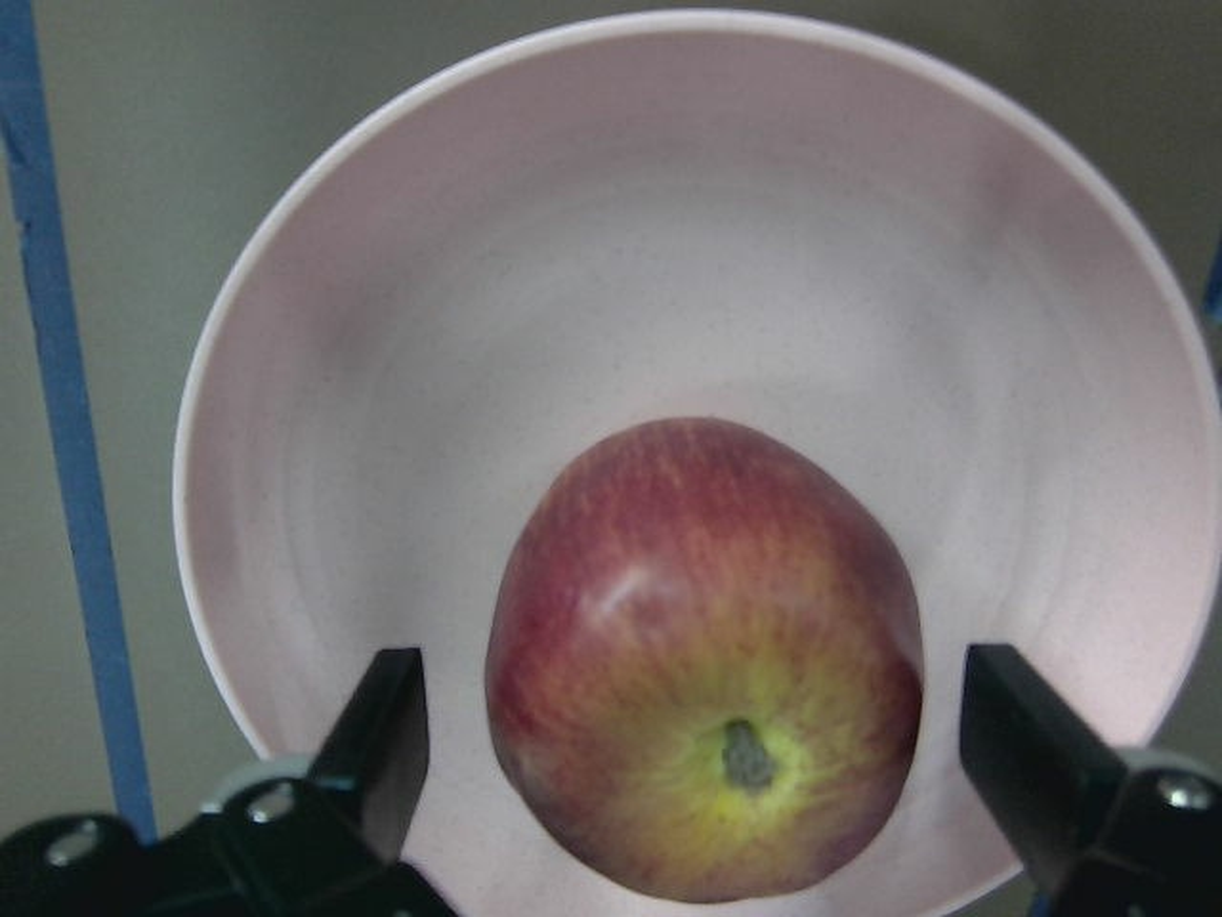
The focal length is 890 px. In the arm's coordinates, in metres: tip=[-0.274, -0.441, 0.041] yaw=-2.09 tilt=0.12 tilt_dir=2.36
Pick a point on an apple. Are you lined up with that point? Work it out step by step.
Apple: pixel (701, 673)
Spot straight below the gripper: (690, 672)
Error right in the image ≈ 0.001 m
Error up in the image ≈ 0.020 m
Image right, in the arm's axes = (cos(yaw), sin(yaw)) = (cos(-2.09), sin(-2.09)) = (-0.496, -0.868)
Image up, in the arm's axes = (-sin(yaw), cos(yaw)) = (0.868, -0.496)
Move = error right × image right + error up × image up = 0.001 × (-0.496, -0.868) + 0.020 × (0.868, -0.496) = (0.017, -0.011) m
Target = tip + move = (-0.274, -0.441) + (0.017, -0.011) = (-0.257, -0.452) m
Length of the move = √(0.017² + (-0.011)²) = 0.02025 m
Lined up (within 0.02 m)? 0.02025 ≥ 0.02, so no
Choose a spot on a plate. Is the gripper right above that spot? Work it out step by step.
Plate: pixel (778, 224)
Spot straight below the gripper: (690, 672)
Error right in the image ≈ 0.017 m
Error up in the image ≈ 0.075 m
Image right, in the arm's axes = (cos(yaw), sin(yaw)) = (cos(-2.09), sin(-2.09)) = (-0.496, -0.868)
Image up, in the arm's axes = (-sin(yaw), cos(yaw)) = (0.868, -0.496)
Move = error right × image right + error up × image up = 0.017 × (-0.496, -0.868) + 0.075 × (0.868, -0.496) = (0.057, -0.052) m
Target = tip + move = (-0.274, -0.441) + (0.057, -0.052) = (-0.217, -0.493) m
Length of the move = √(0.057² + (-0.052)²) = 0.077 m
Lined up (within 0.02 m)? 0.077 ≥ 0.02, so no
